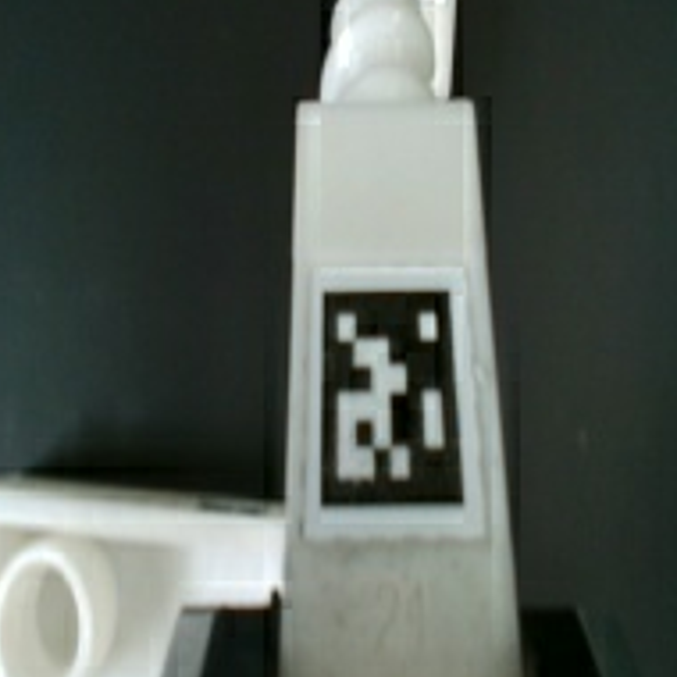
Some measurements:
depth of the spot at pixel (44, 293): 22 cm
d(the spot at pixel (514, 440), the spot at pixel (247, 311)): 11 cm
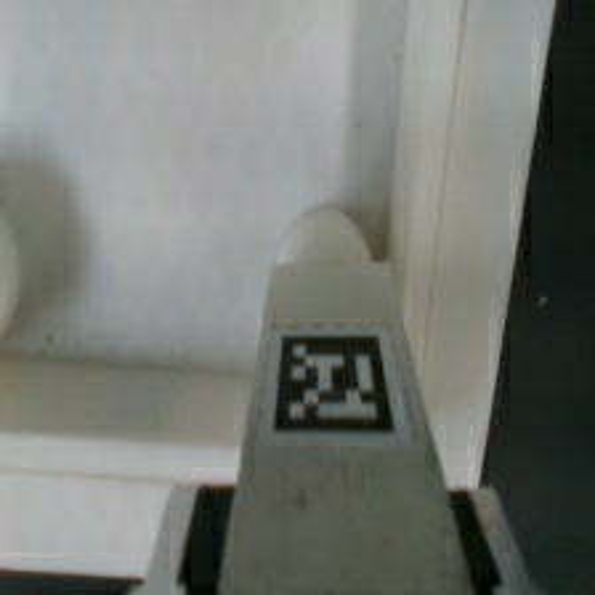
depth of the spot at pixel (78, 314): 14 cm
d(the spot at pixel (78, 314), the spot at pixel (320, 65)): 9 cm
